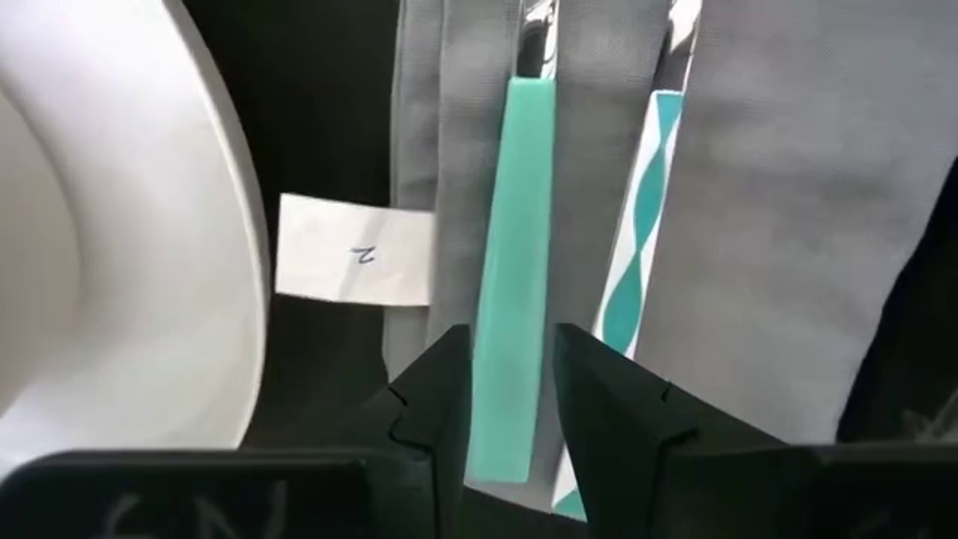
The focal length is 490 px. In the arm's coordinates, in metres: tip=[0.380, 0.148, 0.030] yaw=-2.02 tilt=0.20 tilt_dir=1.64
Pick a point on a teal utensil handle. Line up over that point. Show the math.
Teal utensil handle: at (509, 255)
Spot straight below the gripper: (526, 321)
Error right in the picture ≈ -0.006 m
Error up in the picture ≈ 0.016 m
Picture right, in the arm's axes = (cos(yaw), sin(yaw)) = (cos(-2.02), sin(-2.02)) = (-0.434, -0.901)
Picture up, in the arm's axes = (-sin(yaw), cos(yaw)) = (0.901, -0.434)
Move = error right × picture right + error up × picture up = -0.006 × (-0.434, -0.901) + 0.016 × (0.901, -0.434) = (0.017, -0.002) m
Target = tip + move = (0.380, 0.148) + (0.017, -0.002) = (0.397, 0.146) m
Distance to move = √(0.017² + (-0.002)²) = 0.017 m
Lined up already (within 0.02 m)? 0.017 < 0.02, so yes
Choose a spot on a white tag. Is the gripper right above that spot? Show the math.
White tag: at (357, 252)
Spot straight below the gripper: (526, 321)
Error right in the picture ≈ -0.047 m
Error up in the picture ≈ 0.012 m
Picture right, in the arm's axes = (cos(yaw), sin(yaw)) = (cos(-2.02), sin(-2.02)) = (-0.434, -0.901)
Picture up, in the arm's axes = (-sin(yaw), cos(yaw)) = (0.901, -0.434)
Move = error right × picture right + error up × picture up = -0.047 × (-0.434, -0.901) + 0.012 × (0.901, -0.434) = (0.031, 0.037) m
Target = tip + move = (0.380, 0.148) + (0.031, 0.037) = (0.411, 0.185) m
Distance to move = √(0.031² + 0.037²) = 0.048 m
Lined up (within 0.02 m)? 0.048 ≥ 0.02, so no
